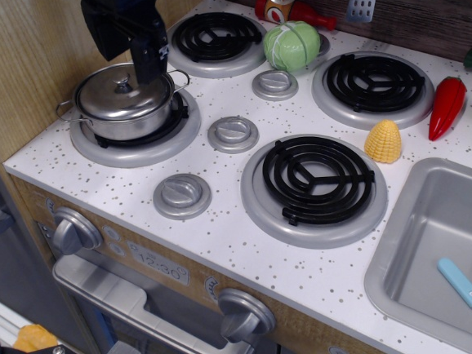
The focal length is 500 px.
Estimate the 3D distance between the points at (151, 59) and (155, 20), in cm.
4.5
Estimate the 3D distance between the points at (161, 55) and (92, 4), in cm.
8.1
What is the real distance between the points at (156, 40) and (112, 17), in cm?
5.6
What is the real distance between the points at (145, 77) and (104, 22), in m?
0.064
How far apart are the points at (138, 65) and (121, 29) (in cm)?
3.4
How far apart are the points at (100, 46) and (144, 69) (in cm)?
6.3
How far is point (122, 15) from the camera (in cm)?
37.8
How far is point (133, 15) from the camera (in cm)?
37.8
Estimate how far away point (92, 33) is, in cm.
42.8
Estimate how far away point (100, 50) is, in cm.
44.0
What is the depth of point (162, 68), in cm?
42.6
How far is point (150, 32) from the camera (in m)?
0.383
